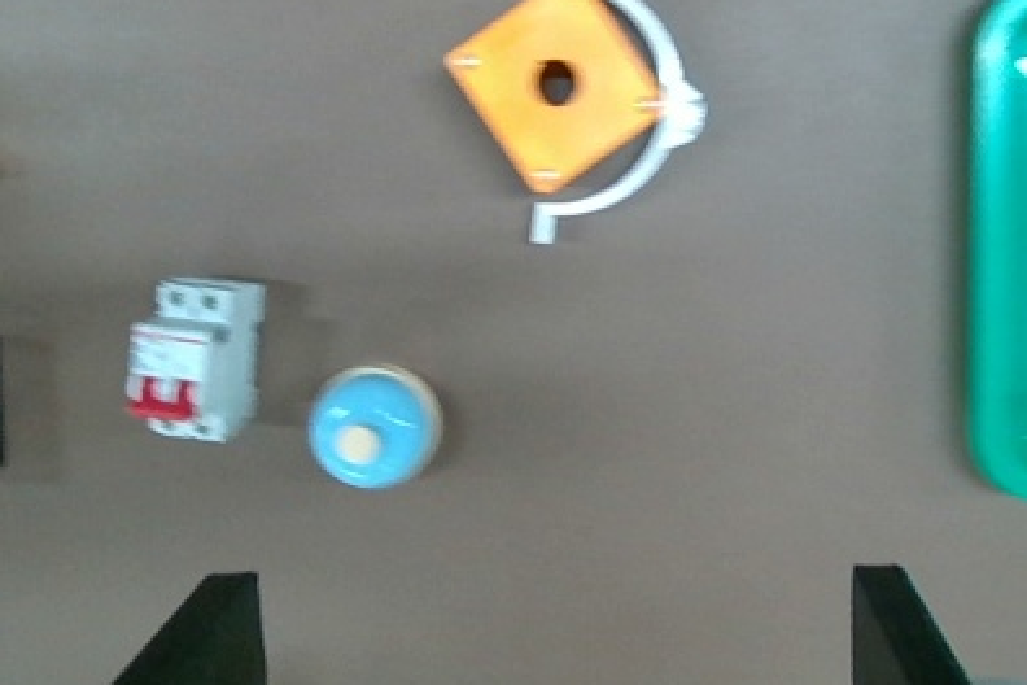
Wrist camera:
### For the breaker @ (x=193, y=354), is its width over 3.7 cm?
Yes

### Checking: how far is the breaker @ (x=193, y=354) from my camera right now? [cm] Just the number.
47.6

